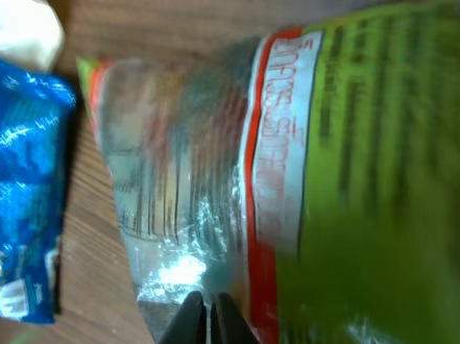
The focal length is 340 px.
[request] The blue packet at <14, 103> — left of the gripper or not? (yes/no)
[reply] yes
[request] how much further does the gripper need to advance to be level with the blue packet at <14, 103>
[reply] Estimated 8.2 cm.
